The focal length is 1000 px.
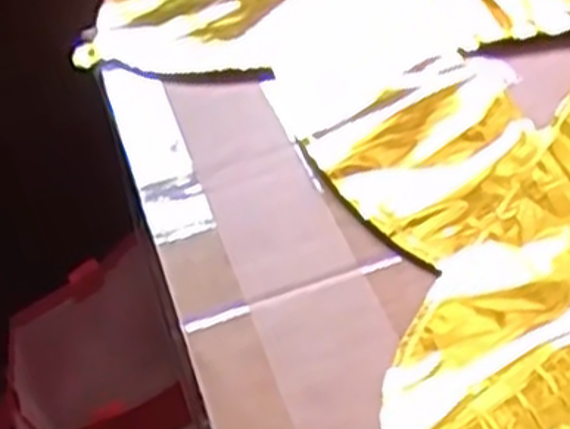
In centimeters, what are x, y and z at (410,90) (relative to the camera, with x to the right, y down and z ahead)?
(6.2, -6.1, 49.1)

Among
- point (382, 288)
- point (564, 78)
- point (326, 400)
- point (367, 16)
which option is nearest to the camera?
point (326, 400)

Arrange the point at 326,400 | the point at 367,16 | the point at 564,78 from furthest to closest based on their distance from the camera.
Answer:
the point at 367,16, the point at 564,78, the point at 326,400

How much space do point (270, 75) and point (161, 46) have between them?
8.4cm

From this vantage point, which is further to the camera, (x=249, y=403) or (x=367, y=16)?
(x=367, y=16)

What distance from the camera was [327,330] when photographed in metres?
0.398

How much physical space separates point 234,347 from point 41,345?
634mm

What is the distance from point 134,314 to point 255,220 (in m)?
0.661

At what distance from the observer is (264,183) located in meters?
0.467

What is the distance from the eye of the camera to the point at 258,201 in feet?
1.493

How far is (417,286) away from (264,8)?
0.752ft

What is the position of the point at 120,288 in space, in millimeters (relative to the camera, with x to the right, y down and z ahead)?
(-167, 75, 1034)

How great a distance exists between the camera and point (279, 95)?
52.4cm

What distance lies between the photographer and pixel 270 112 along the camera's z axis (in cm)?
50.5

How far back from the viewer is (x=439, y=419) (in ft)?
1.149

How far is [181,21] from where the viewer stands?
58.7 centimetres

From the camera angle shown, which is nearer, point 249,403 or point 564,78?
point 249,403

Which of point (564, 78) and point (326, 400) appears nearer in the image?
point (326, 400)

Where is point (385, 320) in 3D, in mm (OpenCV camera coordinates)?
(40, 42, 396)

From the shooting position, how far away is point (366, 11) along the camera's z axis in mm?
582

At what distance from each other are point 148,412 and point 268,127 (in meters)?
0.466

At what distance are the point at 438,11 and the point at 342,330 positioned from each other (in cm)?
24.8

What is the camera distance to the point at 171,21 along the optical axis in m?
0.586
